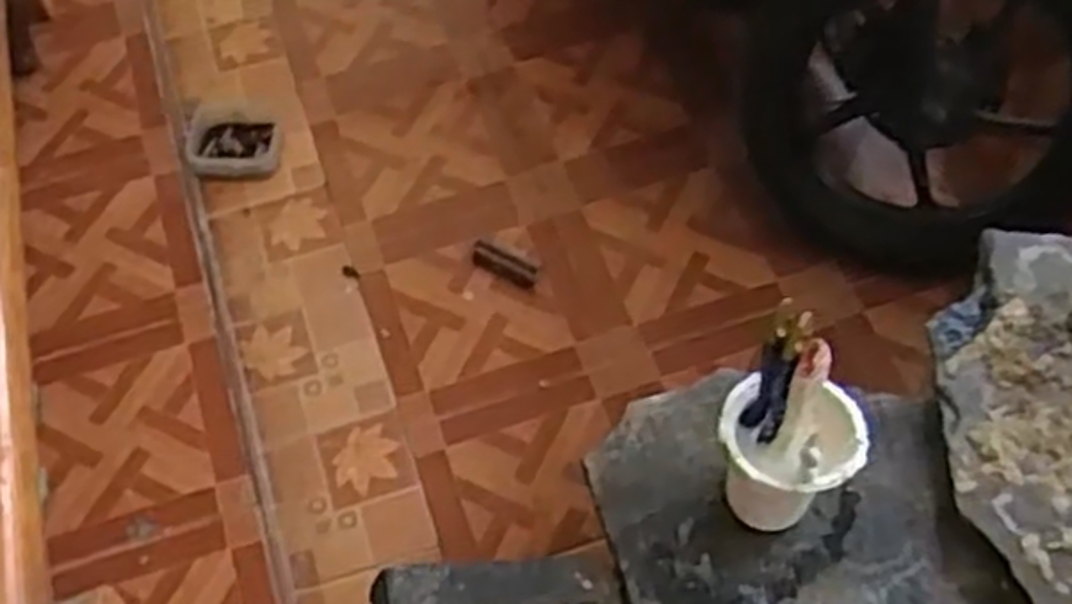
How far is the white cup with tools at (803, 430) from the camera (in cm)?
79.6
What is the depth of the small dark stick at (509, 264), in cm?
163.7
